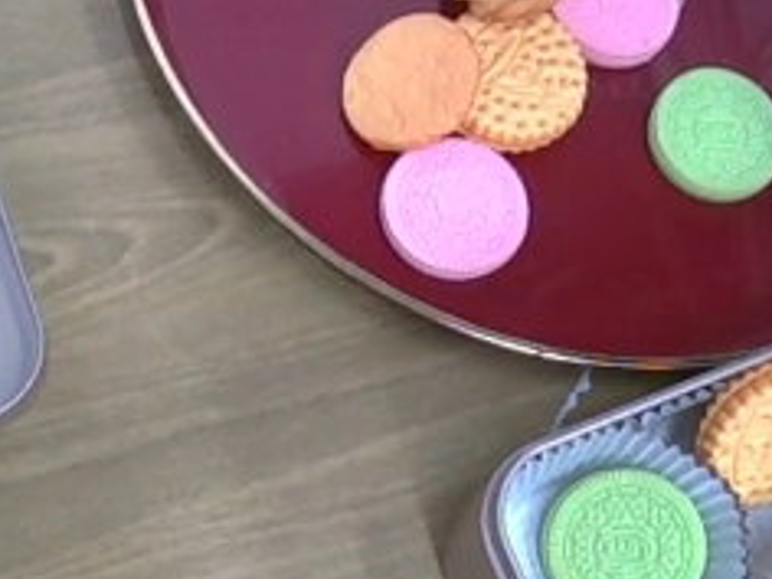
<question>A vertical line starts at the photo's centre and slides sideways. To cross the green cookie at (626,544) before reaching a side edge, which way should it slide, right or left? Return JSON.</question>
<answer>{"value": "right"}</answer>
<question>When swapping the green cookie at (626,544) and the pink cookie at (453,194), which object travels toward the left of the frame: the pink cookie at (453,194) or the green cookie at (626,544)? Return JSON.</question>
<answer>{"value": "the green cookie"}</answer>
